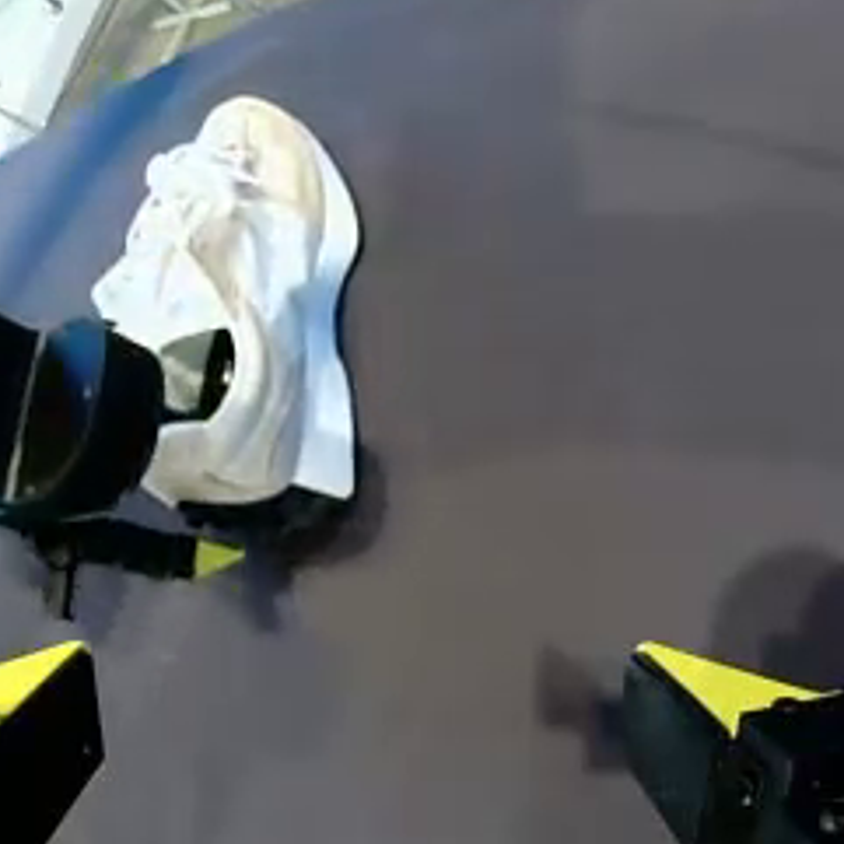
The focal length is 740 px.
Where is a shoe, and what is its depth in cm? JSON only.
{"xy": [243, 239], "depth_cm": 37.9}
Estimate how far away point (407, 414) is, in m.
0.391
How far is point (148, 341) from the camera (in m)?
0.401
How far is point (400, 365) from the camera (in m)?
0.404
